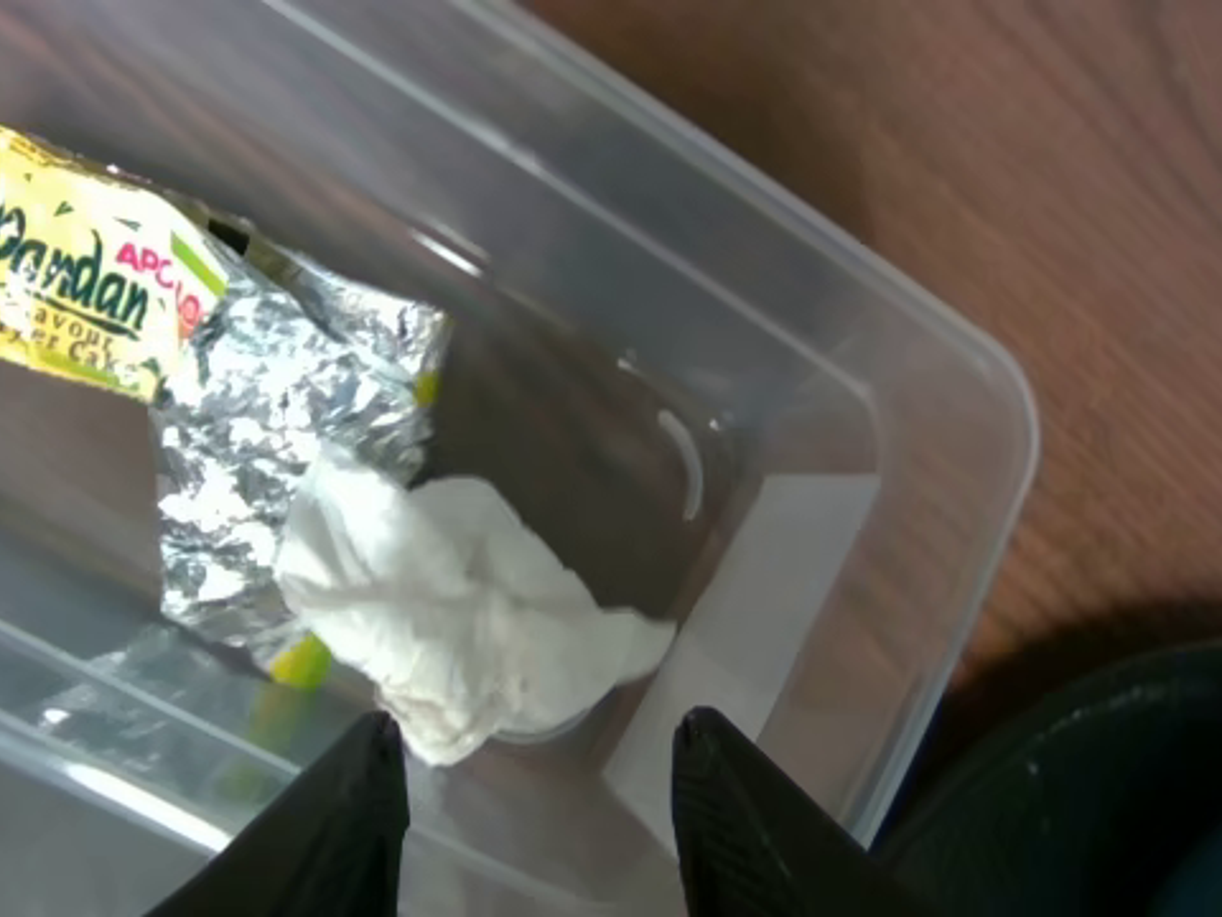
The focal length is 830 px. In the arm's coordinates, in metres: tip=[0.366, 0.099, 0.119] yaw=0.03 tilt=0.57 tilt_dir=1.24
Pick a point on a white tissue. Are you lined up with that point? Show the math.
White tissue: pixel (530, 645)
Spot straight below the gripper: (431, 620)
Gap right in the image ≈ 0.020 m
Gap up in the image ≈ -0.002 m
Image right, in the arm's axes = (cos(yaw), sin(yaw)) = (cos(0.03), sin(0.03)) = (1.000, 0.030)
Image up, in the arm's axes = (-sin(yaw), cos(yaw)) = (-0.030, 1.000)
Move = gap right × image right + gap up × image up = 0.020 × (1.000, 0.030) + (-0.002) × (-0.030, 1.000) = (0.020, -0.001) m
New position = tip + move = (0.366, 0.099) + (0.020, -0.001) = (0.386, 0.098) m
Distance to move = √(0.020² + (-0.001)²) = 0.02002 m
Lined up (within 0.02 m)? 0.02002 ≥ 0.02, so no
